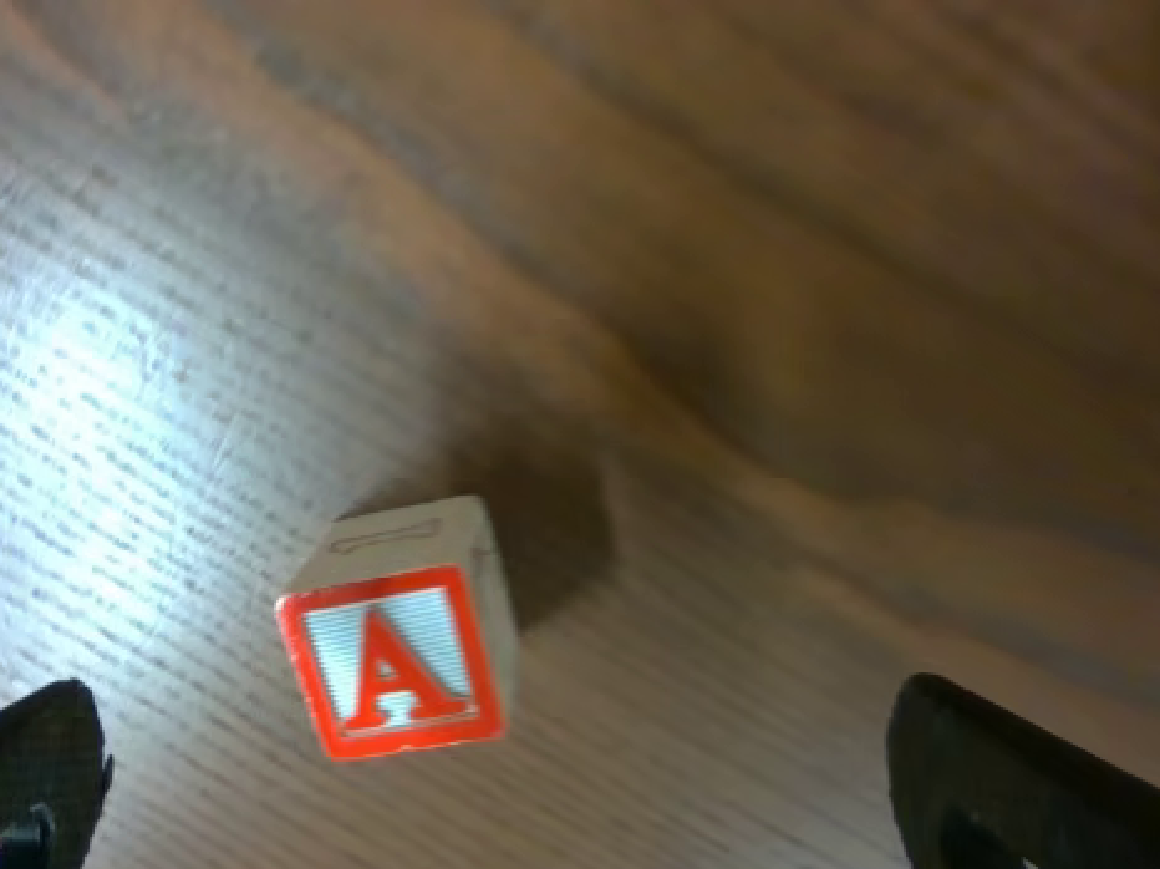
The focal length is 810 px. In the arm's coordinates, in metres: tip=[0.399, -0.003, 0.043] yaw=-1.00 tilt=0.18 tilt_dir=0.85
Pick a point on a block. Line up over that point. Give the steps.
Block: at (399, 626)
Where the gripper would land: (492, 632)
Offset right in the image ~ -0.014 m
Offset up in the image ~ 0.001 m
Image right, in the arm's axes = (cos(yaw), sin(yaw)) = (cos(-1.00), sin(-1.00)) = (0.540, -0.841)
Image up, in the arm's axes = (-sin(yaw), cos(yaw)) = (0.841, 0.540)
Move = offset right * image right + offset up * image up = -0.014 * (0.540, -0.841) + 0.001 * (0.841, 0.540) = (-0.007, 0.012) m
New position = tip + move = (0.399, -0.003) + (-0.007, 0.012) = (0.392, 0.009) m
Distance to move = sqrt((-0.007)**2 + 0.012**2) = 0.014 m
Lined up already (within 0.02 m)? 0.014 < 0.02, so yes
